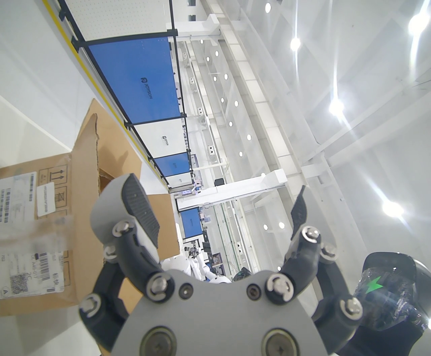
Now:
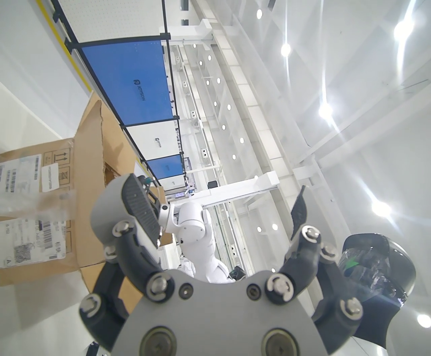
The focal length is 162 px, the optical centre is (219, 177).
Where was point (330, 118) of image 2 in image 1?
[341, 114]
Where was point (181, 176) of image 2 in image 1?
[188, 173]
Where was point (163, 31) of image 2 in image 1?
[170, 27]
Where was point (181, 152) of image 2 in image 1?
[188, 150]
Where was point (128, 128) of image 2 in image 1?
[135, 126]
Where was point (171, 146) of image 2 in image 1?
[178, 144]
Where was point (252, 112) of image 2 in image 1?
[260, 109]
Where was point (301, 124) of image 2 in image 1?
[311, 121]
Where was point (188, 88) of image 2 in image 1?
[195, 84]
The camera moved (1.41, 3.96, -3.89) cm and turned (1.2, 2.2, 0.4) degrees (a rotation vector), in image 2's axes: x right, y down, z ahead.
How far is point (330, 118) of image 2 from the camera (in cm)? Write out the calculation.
Same point in image 1: (341, 114)
Lens distortion: too large to triangulate
Depth ≈ 407.9 cm
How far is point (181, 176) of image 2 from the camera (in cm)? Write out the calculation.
Same point in image 1: (188, 173)
Lens distortion: small
Without the rotation = (188, 173) rotated by (-1.2, -2.2, -0.4) degrees = (181, 177)
Disparity in y = 177 − 176 = 1 px, too small to triangulate
Depth ≈ 518.8 cm
